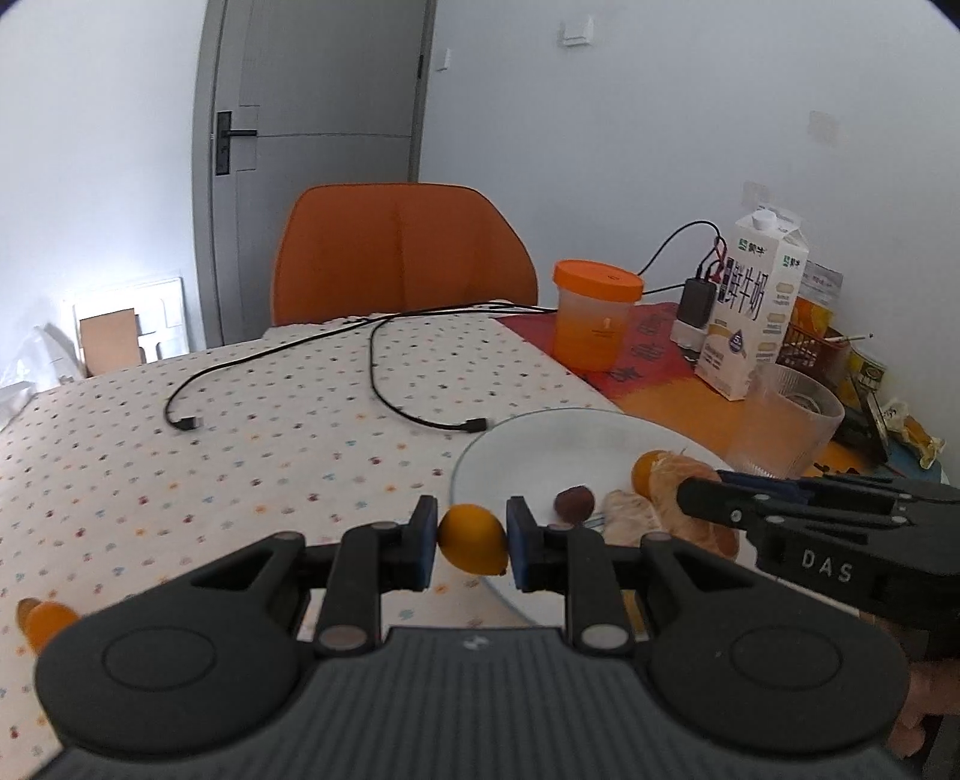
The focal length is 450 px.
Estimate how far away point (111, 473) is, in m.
0.259
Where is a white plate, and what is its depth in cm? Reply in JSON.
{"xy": [541, 438], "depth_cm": 31.7}
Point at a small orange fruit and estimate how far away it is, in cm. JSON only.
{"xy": [474, 539], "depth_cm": 12.5}
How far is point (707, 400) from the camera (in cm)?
47.1
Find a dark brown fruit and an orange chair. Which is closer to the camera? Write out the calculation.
Dark brown fruit: pixel (574, 503), depth ≈ 26.7 cm
Orange chair: pixel (401, 251), depth ≈ 76.1 cm
Comparison: 26.7 < 76.1
Answer: dark brown fruit
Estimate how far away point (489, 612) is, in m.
0.220
